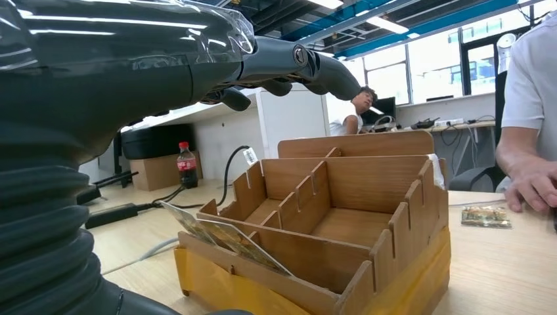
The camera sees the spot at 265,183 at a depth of 31.6 cm.
